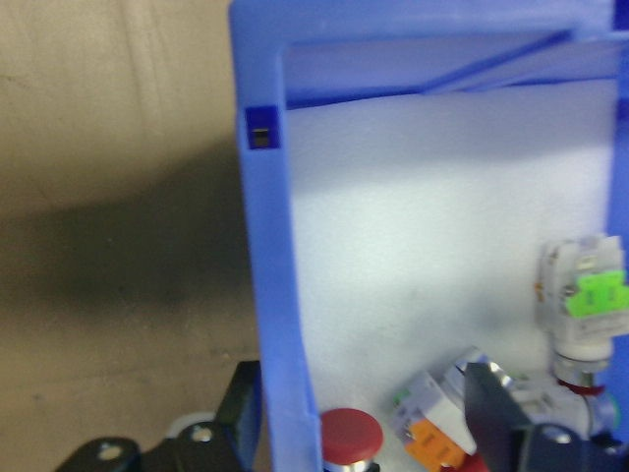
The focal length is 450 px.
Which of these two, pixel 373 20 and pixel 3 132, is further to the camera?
pixel 3 132

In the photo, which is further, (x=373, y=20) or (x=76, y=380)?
(x=76, y=380)

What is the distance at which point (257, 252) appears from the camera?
11.5 cm

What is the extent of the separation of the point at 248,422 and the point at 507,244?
200 millimetres

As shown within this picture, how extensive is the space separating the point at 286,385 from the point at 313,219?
0.437 feet

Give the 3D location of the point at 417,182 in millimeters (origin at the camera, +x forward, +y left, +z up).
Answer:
(252, -55, 30)

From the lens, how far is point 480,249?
26.6cm

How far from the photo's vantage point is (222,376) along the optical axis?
265 mm

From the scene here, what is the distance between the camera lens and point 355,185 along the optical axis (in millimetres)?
248

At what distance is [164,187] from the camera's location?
244 millimetres

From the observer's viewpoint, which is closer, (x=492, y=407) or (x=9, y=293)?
(x=492, y=407)

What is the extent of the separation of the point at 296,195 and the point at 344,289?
2.39 inches

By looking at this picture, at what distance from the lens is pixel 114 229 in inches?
9.63

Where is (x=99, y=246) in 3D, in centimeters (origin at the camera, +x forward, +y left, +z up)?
(24.5, 11.8, -0.5)

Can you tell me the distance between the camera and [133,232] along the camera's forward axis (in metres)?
0.25

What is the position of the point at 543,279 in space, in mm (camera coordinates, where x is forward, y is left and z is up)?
(273, -135, -26)

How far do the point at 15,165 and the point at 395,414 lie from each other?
0.818 ft

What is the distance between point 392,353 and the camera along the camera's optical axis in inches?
10.68

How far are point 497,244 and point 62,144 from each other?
246mm

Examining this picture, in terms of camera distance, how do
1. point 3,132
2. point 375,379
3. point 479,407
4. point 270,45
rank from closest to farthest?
point 270,45
point 479,407
point 3,132
point 375,379

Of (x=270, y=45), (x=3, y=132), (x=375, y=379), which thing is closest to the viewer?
(x=270, y=45)

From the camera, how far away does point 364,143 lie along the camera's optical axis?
0.24 metres

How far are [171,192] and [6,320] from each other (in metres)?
0.11
